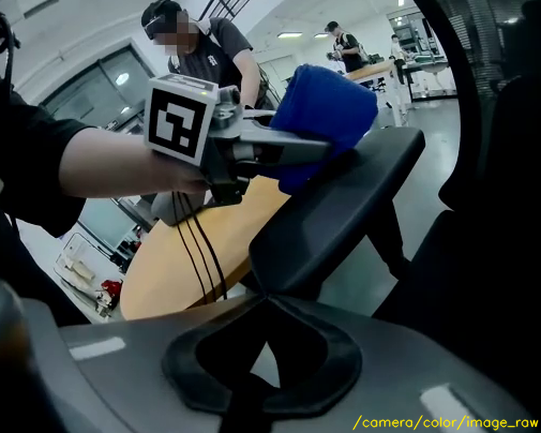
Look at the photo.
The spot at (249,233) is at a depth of 29.1 centimetres.
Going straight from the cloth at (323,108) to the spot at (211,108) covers 9.9 centimetres.
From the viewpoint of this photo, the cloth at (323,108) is 13.1 centimetres away.
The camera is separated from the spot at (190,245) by 39.3 centimetres.
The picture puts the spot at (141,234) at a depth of 329.8 centimetres.
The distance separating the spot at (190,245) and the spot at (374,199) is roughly 41.1 centimetres.
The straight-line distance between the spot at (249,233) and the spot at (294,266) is 18.5 centimetres.
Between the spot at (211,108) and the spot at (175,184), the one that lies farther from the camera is the spot at (175,184).
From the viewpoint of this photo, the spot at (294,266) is 11.4 centimetres away.
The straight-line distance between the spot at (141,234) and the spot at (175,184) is 435.7 centimetres.
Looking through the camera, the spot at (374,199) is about 11.8 centimetres away.
